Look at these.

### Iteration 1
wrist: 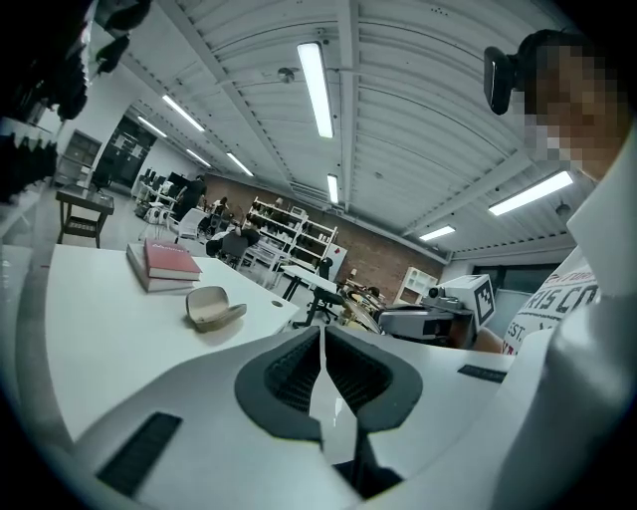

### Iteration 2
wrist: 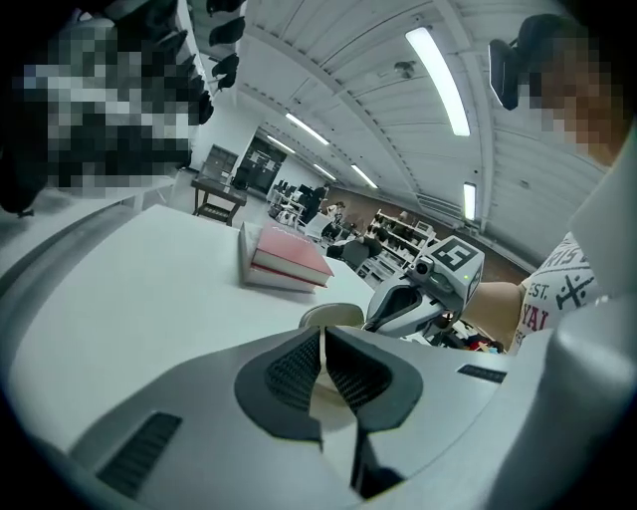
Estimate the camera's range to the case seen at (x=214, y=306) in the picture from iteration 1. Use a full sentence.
The depth of the case seen at (x=214, y=306) in the picture from iteration 1 is 39 cm.
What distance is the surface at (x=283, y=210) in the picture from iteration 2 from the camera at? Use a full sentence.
The camera is separated from the surface at (x=283, y=210) in the picture from iteration 2 by 428 cm.
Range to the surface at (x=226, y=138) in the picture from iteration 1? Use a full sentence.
The surface at (x=226, y=138) in the picture from iteration 1 sits 318 cm from the camera.
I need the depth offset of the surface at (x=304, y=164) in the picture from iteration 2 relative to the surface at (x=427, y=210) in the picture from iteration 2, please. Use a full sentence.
The surface at (x=304, y=164) in the picture from iteration 2 sits deeper in the scene than the surface at (x=427, y=210) in the picture from iteration 2, by 109 cm.
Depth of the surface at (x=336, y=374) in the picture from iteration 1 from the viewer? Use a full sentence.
The camera depth at the surface at (x=336, y=374) in the picture from iteration 1 is 8 cm.
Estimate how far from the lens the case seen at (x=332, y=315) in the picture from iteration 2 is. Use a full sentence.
The distance between the lens and the case seen at (x=332, y=315) in the picture from iteration 2 is 23 cm.
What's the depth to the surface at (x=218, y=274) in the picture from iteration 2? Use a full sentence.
The camera depth at the surface at (x=218, y=274) in the picture from iteration 2 is 24 cm.
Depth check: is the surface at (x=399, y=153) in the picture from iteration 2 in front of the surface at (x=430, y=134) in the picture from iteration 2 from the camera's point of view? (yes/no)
No.
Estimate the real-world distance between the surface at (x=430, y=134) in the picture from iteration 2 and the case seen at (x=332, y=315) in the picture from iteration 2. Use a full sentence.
Taking depth into account, the surface at (x=430, y=134) in the picture from iteration 2 and the case seen at (x=332, y=315) in the picture from iteration 2 are 296 cm apart.
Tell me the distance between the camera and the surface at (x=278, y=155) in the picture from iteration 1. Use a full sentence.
The range from the camera to the surface at (x=278, y=155) in the picture from iteration 1 is 331 cm.
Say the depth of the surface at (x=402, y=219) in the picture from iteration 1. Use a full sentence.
From where the picture was taken, the surface at (x=402, y=219) in the picture from iteration 1 is about 384 cm away.
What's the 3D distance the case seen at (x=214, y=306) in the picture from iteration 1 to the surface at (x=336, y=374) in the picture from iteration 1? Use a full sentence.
The real-world distance between the case seen at (x=214, y=306) in the picture from iteration 1 and the surface at (x=336, y=374) in the picture from iteration 1 is approximately 46 cm.
